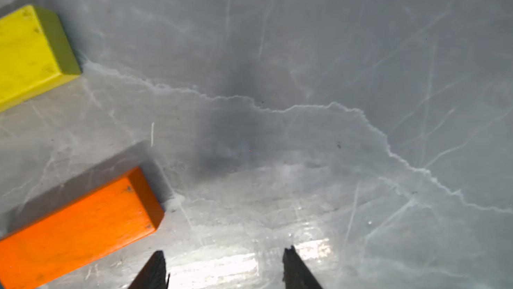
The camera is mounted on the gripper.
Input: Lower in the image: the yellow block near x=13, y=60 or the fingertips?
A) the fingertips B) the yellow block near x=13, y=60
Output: A)
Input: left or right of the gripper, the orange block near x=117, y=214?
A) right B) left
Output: B)
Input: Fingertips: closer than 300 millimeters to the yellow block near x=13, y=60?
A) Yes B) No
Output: A)
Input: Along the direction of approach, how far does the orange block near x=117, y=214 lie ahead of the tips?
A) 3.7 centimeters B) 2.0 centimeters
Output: B)
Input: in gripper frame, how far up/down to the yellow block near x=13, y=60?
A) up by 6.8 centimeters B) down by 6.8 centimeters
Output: A)
